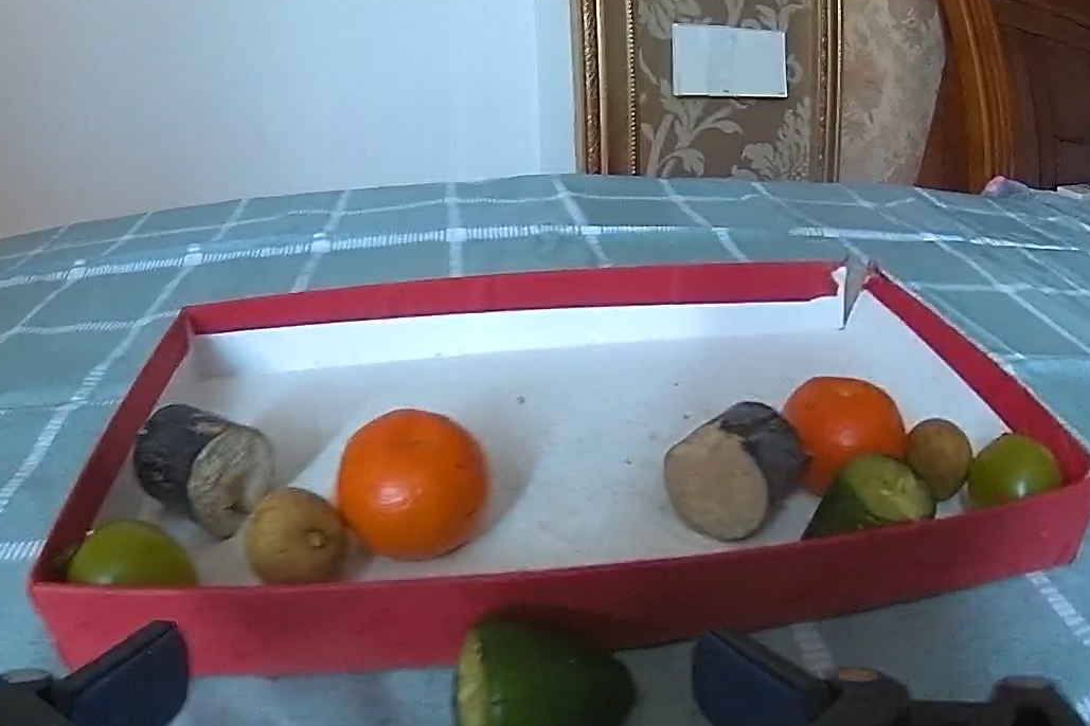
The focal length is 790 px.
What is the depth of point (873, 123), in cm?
97.4
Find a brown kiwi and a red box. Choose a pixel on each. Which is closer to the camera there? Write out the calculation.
Brown kiwi: at (292, 538), depth ≈ 20.0 cm
Red box: at (357, 624), depth ≈ 17.4 cm
Comparison: 17.4 < 20.0
Closer to the camera: red box
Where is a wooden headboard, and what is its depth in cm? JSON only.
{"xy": [1057, 89], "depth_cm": 92.0}
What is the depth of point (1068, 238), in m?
0.512
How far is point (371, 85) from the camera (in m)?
0.814
